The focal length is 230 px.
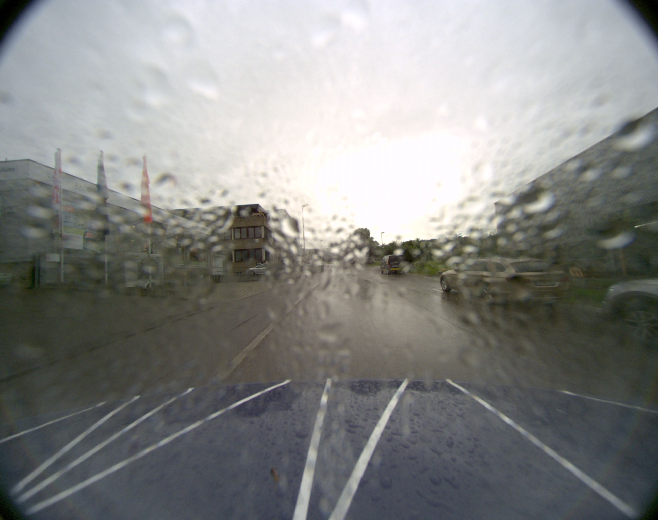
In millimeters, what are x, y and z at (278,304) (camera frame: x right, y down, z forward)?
(-2054, 1680, 9248)

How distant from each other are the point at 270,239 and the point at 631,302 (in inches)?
1409

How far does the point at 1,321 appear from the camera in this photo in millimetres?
5953

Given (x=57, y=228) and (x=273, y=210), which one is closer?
(x=57, y=228)

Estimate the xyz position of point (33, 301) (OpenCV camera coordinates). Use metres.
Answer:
(-10.53, 1.36, 8.19)

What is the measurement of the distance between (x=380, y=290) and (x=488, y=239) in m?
18.3

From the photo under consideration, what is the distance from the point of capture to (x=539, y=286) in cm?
628

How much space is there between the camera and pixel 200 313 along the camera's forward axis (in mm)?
8029

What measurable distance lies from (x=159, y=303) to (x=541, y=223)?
1226 inches

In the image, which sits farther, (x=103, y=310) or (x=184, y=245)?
(x=184, y=245)

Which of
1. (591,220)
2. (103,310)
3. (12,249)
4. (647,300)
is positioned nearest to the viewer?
(647,300)

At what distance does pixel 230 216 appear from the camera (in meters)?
34.1

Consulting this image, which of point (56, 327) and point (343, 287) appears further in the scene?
point (343, 287)

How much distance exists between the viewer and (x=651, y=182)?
1348 cm

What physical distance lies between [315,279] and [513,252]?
26.6m

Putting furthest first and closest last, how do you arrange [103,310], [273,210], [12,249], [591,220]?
[273,210], [591,220], [12,249], [103,310]

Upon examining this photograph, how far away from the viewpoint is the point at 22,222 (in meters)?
10.0

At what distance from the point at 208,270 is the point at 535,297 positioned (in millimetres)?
25674

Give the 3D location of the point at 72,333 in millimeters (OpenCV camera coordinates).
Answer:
(-6234, 1712, 5581)

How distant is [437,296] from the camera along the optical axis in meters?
9.53

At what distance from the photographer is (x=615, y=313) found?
3.99 m

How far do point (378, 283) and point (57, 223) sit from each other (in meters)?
16.3

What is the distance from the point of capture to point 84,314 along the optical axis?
7.03 metres
